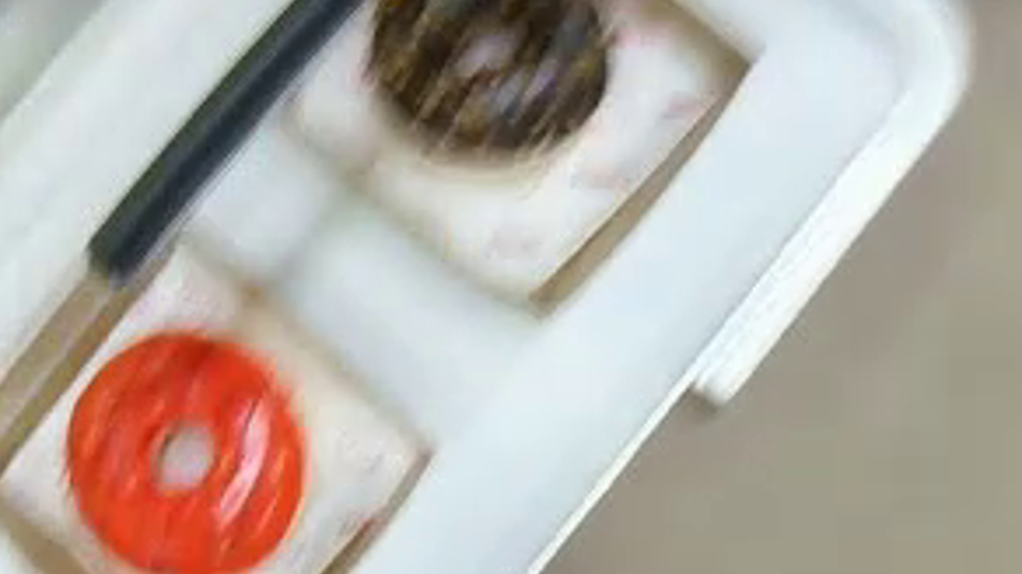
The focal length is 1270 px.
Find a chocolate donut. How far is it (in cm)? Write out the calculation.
Pixel: (491, 47)
Opposite edges: (371, 40), (608, 61)
Apparent span = √((608 - 371)² + (61 - 40)²) = 238 px
True span ≈ 8.9 cm
Depth = focal length × true span / apparent span = 1270 × 8.9 / 238 = 47.5 cm
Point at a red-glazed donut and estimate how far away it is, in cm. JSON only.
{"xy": [180, 379], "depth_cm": 44.8}
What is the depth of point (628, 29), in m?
0.479
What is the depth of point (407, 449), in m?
0.468
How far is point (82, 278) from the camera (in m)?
0.474
